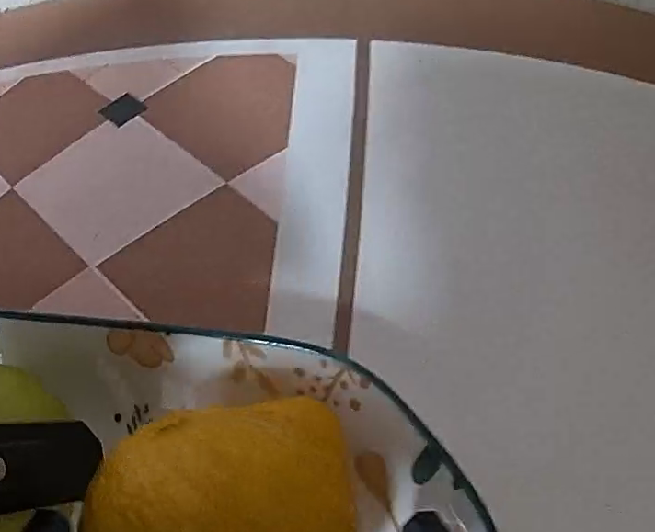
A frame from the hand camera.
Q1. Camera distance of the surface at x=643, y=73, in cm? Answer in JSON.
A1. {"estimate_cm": 18.1}

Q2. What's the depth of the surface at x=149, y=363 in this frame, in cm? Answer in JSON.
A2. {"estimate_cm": 14.1}

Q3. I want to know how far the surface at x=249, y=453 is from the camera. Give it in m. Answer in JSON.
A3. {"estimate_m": 0.099}

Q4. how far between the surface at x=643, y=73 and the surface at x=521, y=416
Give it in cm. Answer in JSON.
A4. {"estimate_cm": 13.5}

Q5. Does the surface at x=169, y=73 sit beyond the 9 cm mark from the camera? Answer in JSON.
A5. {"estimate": true}

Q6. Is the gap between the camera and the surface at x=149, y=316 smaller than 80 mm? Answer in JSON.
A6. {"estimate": false}

